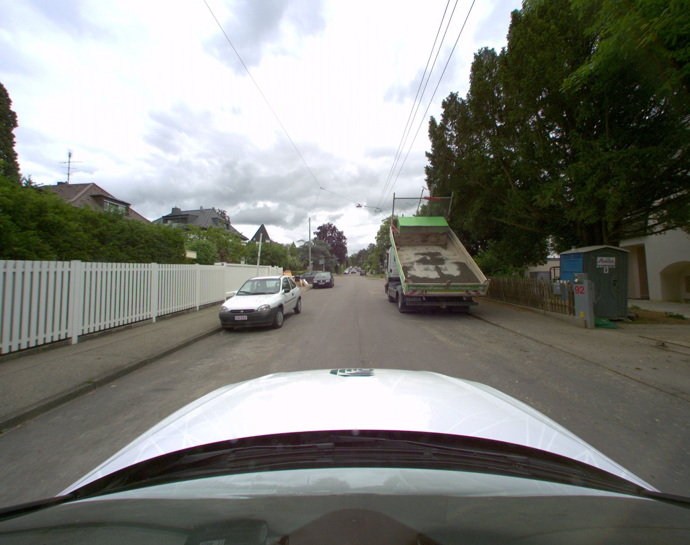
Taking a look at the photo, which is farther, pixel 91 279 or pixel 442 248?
pixel 442 248

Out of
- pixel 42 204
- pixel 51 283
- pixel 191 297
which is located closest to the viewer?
pixel 51 283

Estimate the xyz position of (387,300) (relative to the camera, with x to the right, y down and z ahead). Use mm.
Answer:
(2083, 1327, 12909)

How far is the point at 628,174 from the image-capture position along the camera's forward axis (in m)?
6.25

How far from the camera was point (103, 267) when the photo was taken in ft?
20.3

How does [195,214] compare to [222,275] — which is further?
[195,214]

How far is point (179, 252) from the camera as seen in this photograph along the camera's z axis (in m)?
9.62

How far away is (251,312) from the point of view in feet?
22.6

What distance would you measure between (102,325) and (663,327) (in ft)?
44.7

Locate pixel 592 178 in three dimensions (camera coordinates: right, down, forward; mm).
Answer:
(6116, -2283, 6480)

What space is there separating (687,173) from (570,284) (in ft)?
15.4

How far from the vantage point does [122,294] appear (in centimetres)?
671

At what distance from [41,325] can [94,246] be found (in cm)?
217

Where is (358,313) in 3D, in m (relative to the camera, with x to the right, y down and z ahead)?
(0.47, 1.40, 9.32)

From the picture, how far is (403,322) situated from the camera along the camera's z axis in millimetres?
7520

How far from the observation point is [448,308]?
377 inches

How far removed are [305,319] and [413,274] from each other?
3.83 metres

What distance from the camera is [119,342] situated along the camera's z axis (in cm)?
576

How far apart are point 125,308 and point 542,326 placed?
34.6ft

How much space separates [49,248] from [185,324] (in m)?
3.22

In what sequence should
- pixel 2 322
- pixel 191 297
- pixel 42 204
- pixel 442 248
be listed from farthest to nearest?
pixel 442 248 > pixel 191 297 > pixel 42 204 > pixel 2 322

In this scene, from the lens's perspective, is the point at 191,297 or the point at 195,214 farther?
the point at 195,214

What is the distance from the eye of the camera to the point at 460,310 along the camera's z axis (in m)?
8.51
